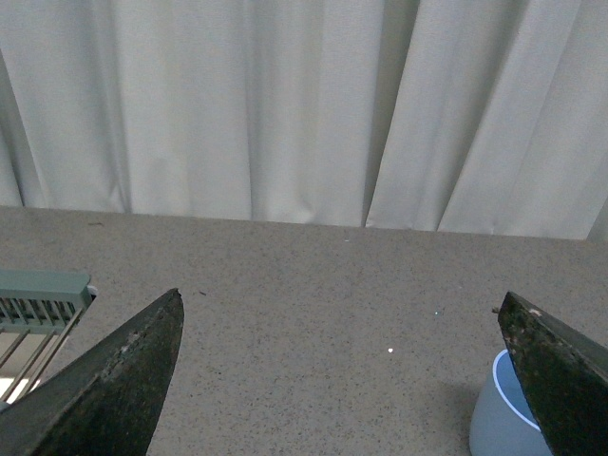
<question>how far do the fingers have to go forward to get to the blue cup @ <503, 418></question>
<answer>3.9 in</answer>
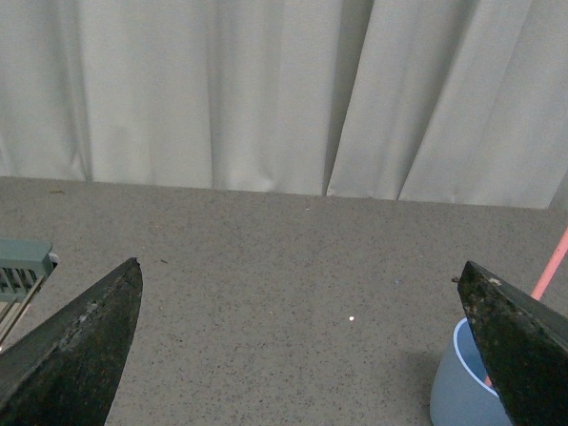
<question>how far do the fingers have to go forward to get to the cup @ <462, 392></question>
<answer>3.9 in</answer>
